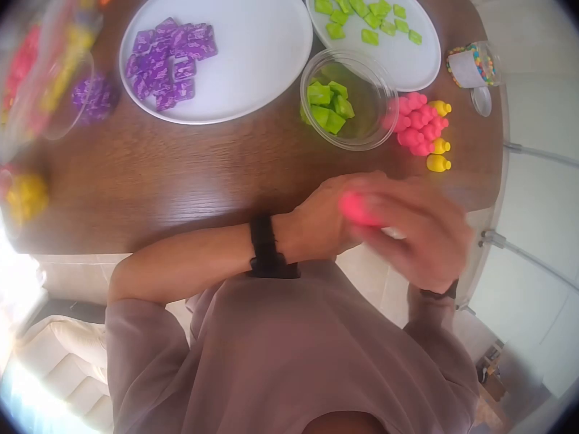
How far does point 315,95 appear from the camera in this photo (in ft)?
0.687

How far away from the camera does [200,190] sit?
244mm

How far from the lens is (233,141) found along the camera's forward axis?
237 millimetres

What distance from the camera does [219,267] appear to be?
0.699 feet

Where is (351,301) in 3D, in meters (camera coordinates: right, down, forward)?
(0.094, 0.128, 0.310)

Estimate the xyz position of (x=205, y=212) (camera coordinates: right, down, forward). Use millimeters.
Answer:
(-100, -5, 254)

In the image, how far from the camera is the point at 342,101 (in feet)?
0.703

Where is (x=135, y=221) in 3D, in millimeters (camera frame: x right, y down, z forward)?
(-197, 8, 236)

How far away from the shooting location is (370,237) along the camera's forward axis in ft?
0.501

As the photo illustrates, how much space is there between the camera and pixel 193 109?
199 millimetres

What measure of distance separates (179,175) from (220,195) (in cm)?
5.6

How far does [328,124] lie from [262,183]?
10.3 cm

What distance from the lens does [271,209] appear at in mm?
275

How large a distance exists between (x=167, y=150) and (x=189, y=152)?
0.027 m

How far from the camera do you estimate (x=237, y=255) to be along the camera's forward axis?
21.5cm
